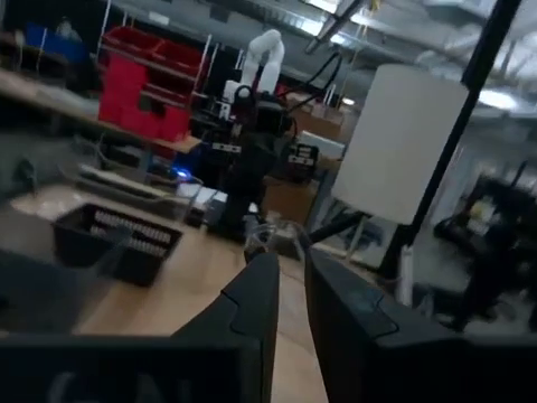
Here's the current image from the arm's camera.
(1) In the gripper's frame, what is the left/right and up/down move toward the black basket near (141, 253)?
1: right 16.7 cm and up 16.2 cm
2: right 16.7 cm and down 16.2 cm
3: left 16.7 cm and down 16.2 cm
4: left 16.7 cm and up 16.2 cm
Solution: 3
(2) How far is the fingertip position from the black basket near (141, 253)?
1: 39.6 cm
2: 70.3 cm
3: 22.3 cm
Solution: 1
